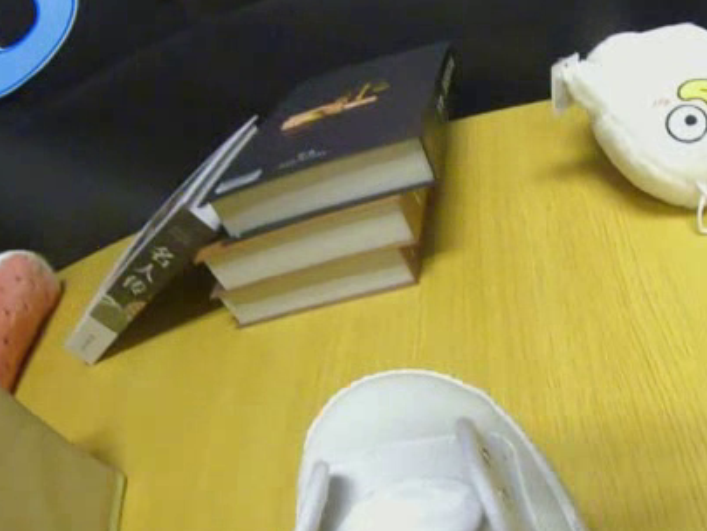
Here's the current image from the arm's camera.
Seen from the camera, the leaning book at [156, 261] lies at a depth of 45.9 cm.
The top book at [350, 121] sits 43.0 cm from the camera.
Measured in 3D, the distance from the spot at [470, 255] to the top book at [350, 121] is 15.1 cm.
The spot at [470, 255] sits 42.6 cm from the camera.
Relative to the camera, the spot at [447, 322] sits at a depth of 37.5 cm.
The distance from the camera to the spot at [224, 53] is 70.8 cm.
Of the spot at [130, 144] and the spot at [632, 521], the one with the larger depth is the spot at [130, 144].
